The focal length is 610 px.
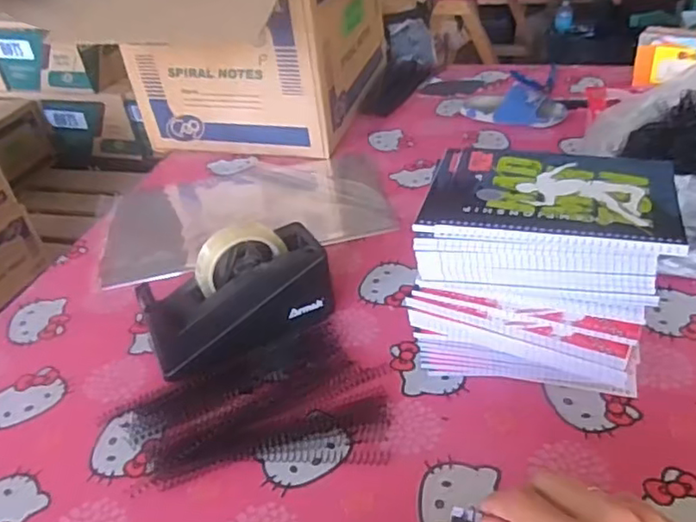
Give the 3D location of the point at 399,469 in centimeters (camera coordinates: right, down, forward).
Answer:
(4.6, 18.5, 54.1)

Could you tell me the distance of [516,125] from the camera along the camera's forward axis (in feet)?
3.425

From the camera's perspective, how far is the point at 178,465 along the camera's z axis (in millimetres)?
567

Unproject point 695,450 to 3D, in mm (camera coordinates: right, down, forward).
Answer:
(301, 164, 522)

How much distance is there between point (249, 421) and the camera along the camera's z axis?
59.8cm

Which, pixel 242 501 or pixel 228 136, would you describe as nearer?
pixel 242 501

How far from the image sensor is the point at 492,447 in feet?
1.805

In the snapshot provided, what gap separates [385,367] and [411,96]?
0.721 meters

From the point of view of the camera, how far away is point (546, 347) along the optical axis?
0.520m

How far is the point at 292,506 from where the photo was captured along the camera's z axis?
52.5 cm

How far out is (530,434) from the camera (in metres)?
0.556

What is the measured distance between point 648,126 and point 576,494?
0.595 metres

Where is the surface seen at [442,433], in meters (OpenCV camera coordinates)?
(0.088, 0.160, 0.566)

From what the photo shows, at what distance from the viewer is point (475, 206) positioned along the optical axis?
541 mm

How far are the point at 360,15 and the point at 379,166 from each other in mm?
328

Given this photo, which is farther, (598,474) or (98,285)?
(98,285)

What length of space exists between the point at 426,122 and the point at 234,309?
608 mm

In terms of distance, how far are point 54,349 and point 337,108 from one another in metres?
0.591

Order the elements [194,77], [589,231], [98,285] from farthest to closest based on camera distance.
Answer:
[194,77]
[98,285]
[589,231]

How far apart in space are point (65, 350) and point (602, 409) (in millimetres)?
590

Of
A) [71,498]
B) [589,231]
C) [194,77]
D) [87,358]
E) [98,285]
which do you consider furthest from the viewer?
[194,77]

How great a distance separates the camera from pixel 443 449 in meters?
0.553

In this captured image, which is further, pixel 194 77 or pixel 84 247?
pixel 194 77
